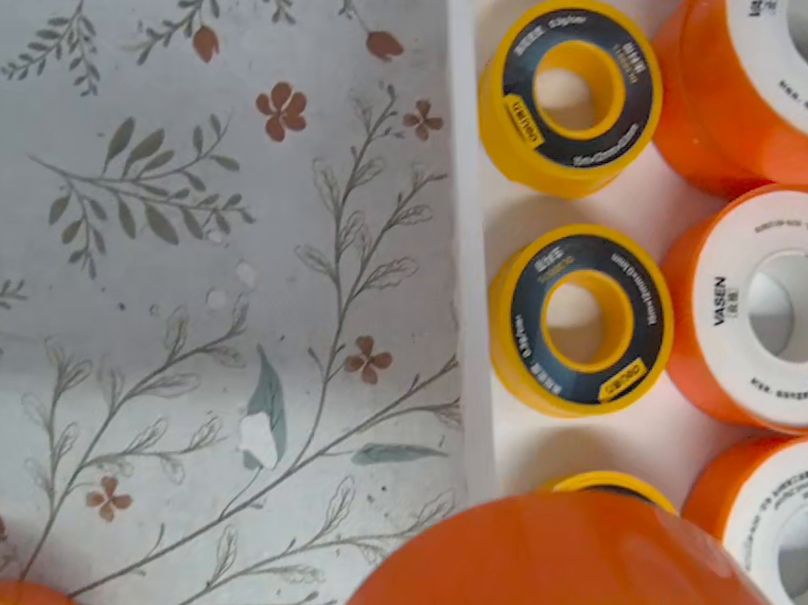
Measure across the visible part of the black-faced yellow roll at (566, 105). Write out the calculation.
Physical size ≈ 5.7 cm
Edge pixels: (527, 185), (614, 11)
Size in the image = √((614 - 527)² + (185 - 11)²) = 195 px
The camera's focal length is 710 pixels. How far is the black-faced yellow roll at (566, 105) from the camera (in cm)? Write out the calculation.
Distance = focal length · physical size / size in the image = 710 · 5.7 / 195 = 20.8 cm
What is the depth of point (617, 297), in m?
0.215
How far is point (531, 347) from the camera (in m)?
0.209
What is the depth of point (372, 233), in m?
0.225
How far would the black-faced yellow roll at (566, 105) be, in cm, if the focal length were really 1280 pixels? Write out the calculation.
Distance = focal length · physical size / size in the image = 1280 · 5.7 / 195 = 37.4 cm
